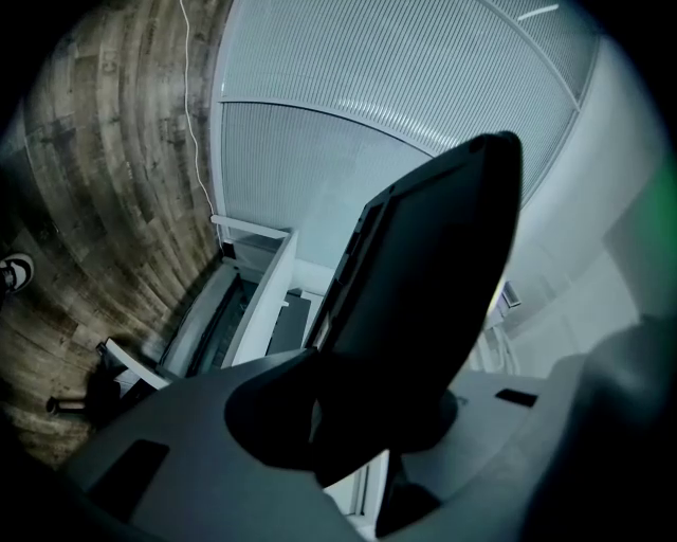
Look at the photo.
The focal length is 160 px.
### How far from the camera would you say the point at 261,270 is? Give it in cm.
Close to 164.1 cm.

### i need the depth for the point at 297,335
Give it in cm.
The camera is 125.3 cm from the point at 297,335.

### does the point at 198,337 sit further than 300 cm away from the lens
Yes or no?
No

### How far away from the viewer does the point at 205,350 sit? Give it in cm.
About 126.8 cm.

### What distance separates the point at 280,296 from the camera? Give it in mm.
Depth: 1225 mm.

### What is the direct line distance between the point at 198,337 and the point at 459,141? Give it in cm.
My estimate is 256.7 cm.

